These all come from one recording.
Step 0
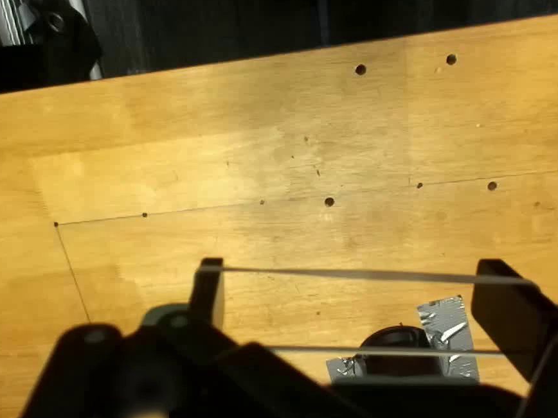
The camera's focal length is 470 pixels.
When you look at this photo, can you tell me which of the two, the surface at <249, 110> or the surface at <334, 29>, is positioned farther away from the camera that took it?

the surface at <334, 29>

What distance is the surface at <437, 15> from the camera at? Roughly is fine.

~1136 millimeters

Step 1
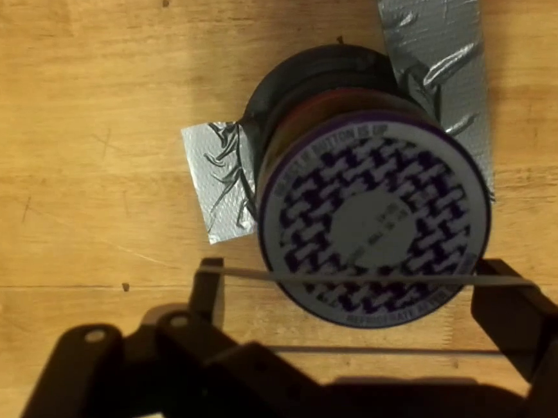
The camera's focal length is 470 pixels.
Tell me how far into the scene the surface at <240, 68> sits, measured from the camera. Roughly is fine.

~248 millimeters

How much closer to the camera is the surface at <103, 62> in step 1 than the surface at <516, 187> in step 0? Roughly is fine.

219 millimeters

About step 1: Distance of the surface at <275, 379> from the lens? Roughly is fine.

~87 millimeters

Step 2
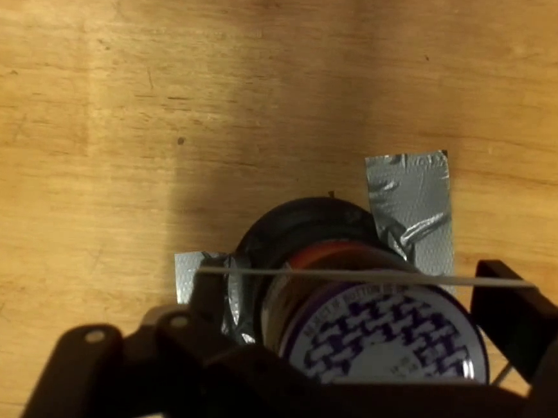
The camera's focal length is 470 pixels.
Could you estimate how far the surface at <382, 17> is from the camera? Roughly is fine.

~263 millimeters

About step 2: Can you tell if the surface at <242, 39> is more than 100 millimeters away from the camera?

yes

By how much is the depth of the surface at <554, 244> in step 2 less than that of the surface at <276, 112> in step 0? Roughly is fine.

170 millimeters

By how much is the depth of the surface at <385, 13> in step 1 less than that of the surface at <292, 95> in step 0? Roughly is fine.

210 millimeters

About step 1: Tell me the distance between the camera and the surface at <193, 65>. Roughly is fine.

~248 millimeters

